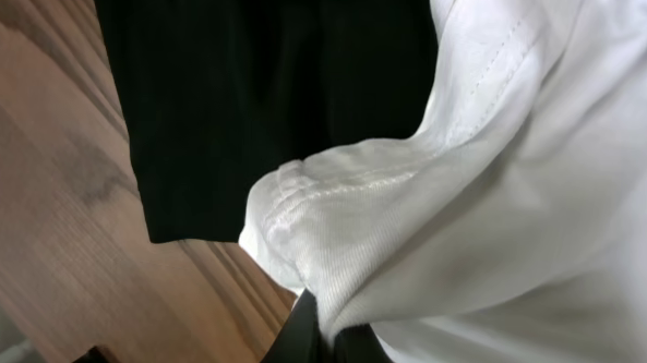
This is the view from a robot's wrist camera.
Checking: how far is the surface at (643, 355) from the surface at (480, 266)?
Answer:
85 millimetres
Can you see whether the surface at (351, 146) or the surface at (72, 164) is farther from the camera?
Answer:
The surface at (72, 164)
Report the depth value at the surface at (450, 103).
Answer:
144 millimetres
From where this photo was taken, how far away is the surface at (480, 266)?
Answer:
148 millimetres
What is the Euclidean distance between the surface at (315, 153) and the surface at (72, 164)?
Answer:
165 millimetres
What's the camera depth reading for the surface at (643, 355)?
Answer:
152 millimetres
